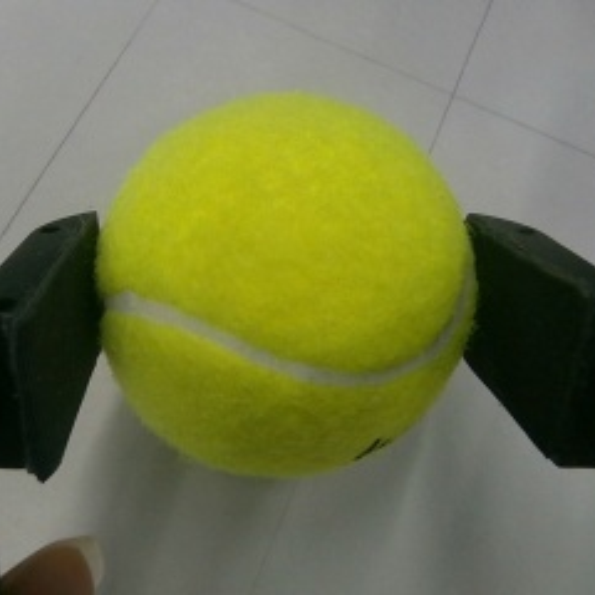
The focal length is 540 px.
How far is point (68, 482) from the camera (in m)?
0.120
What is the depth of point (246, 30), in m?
0.161
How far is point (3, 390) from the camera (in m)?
0.075
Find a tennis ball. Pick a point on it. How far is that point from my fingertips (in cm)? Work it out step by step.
Where the fingertips would meet: at (269, 274), depth ~ 10.8 cm
Tennis ball: at (283, 261), depth ~ 7.1 cm
Ahead = object depth - fingertip depth = 7.1 - 10.8 = -3.7 cm
Right of the fingertips ~ 0.0 cm
Down from the fingertips ~ 0.0 cm
Total distance = sqrt(ahead**2 + right**2 + down**2) = sqrt((-3.7)**2 + 0.0**2 + 0.0**2) = 3.7 cm
